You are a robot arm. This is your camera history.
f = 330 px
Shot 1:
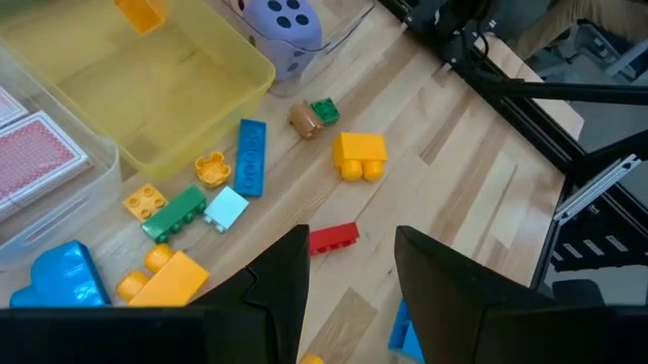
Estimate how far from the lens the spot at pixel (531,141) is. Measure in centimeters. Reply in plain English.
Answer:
Around 60.9 centimeters.
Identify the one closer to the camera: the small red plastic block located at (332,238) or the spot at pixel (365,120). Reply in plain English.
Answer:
The small red plastic block located at (332,238), by the look of it.
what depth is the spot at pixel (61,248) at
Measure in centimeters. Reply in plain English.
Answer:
The depth is 27.8 centimeters.
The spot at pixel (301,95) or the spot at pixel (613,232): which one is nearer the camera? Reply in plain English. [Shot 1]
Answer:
The closer one is the spot at pixel (301,95).
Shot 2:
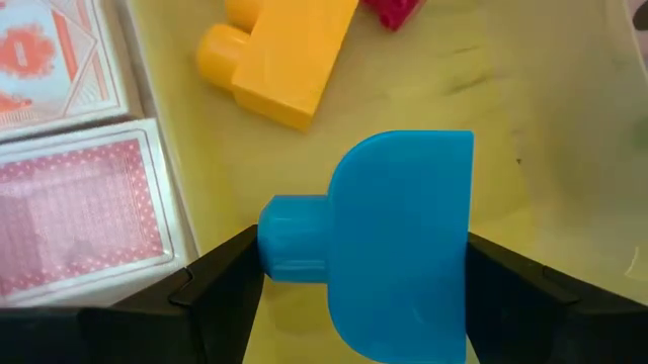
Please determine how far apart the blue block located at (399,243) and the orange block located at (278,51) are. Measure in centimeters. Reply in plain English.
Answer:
It comes to 9.7 centimeters.
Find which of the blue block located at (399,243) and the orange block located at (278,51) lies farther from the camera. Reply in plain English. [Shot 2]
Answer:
The more distant is the orange block.
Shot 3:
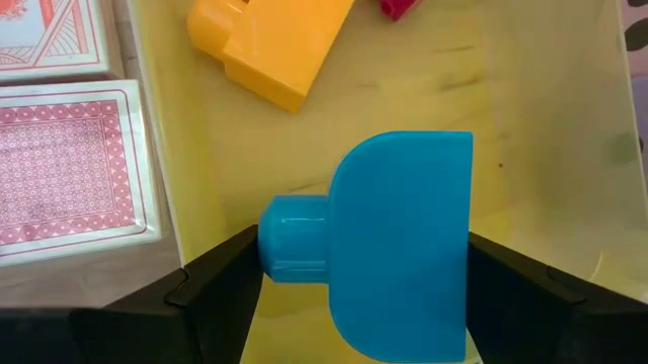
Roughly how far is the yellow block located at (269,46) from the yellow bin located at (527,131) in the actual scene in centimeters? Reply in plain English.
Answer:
approx 14.9 centimeters
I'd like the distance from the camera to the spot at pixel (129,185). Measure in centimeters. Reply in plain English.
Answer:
Looks like 13.0 centimeters.
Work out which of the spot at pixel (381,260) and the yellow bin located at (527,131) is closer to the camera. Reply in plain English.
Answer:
the spot at pixel (381,260)
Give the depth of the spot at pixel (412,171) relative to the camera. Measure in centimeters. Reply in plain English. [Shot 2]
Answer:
About 8.4 centimeters.
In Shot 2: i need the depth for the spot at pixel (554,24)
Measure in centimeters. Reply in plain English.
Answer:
Estimated at 16.5 centimeters.
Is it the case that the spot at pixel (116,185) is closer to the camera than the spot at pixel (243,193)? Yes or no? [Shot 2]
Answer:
Yes
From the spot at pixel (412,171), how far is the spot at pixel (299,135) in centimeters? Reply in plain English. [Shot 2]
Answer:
I get 9.9 centimeters.
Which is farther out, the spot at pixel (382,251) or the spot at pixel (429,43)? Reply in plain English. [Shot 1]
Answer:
The spot at pixel (429,43) is the farther one.
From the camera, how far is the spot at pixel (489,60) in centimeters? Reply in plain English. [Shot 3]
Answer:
19.7 centimeters, roughly.
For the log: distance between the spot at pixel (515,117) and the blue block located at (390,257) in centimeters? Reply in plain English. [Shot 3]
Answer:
The distance is about 15.2 centimeters.
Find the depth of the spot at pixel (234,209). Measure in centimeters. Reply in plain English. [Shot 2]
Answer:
Around 16.5 centimeters.
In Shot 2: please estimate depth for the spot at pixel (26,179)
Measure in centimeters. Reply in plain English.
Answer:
Roughly 13.0 centimeters.
